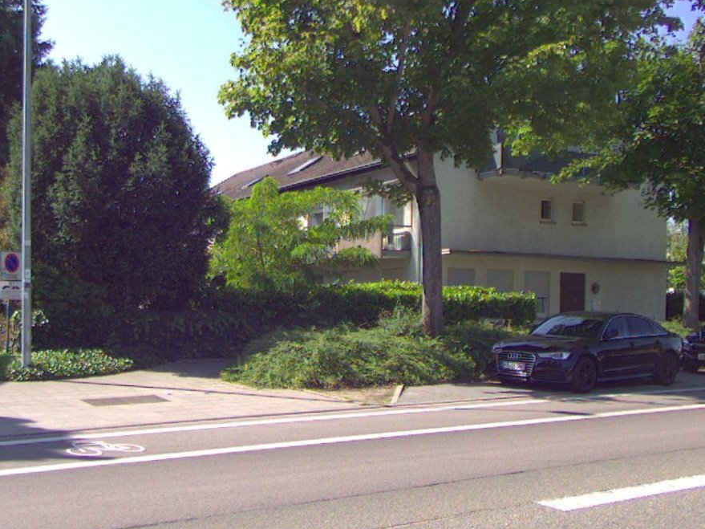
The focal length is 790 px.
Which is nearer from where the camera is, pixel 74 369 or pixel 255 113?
pixel 74 369

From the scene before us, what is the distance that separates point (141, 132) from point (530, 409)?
11.6 m

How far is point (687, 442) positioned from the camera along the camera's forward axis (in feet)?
28.9

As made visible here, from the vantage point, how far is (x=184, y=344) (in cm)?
1763

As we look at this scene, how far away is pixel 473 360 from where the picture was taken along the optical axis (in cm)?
1731

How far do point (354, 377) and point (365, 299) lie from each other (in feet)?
21.6

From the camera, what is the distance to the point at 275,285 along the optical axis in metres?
19.7

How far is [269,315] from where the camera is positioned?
62.9ft

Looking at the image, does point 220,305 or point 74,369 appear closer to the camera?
point 74,369

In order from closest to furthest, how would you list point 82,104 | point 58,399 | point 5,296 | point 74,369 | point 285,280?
point 58,399 → point 74,369 → point 82,104 → point 5,296 → point 285,280

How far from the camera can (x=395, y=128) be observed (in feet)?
61.0

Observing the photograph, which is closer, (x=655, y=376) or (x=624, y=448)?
(x=624, y=448)

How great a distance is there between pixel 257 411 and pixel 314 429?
1836mm

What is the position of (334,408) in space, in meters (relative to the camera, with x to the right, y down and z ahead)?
(-0.29, 1.96, 11.29)

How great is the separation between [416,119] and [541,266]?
13497mm

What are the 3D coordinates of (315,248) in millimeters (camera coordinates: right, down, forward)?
(-924, -371, 19012)

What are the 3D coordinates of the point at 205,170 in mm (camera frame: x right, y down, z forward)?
(-3227, -1990, 17079)

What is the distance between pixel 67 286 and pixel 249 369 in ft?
14.4

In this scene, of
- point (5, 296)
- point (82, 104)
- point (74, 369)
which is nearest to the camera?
point (74, 369)

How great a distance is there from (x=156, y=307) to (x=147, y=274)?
758 mm

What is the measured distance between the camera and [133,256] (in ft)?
54.3

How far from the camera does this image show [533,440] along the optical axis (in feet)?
28.9

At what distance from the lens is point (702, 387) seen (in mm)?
15825
